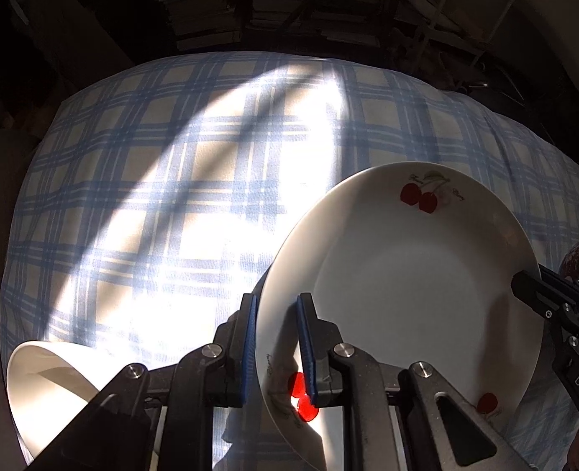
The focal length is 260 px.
does the blue checked tablecloth seen at x=181, y=197 exceed 10 inches in distance from the camera
True or false?
false
Given the spot at pixel x=96, y=339 and the spot at pixel x=212, y=115, return the one closer to the camera.
the spot at pixel x=96, y=339
From where this photo was taken, how far away is the white cherry-print plate seen at x=407, y=281? Roughly is fine.
about 6 inches
If you measured straight from the blue checked tablecloth seen at x=181, y=197 to the white cherry-print plate seen at x=407, y=281 with a ruler, what would you get? Roughly is fine.
about 6 inches
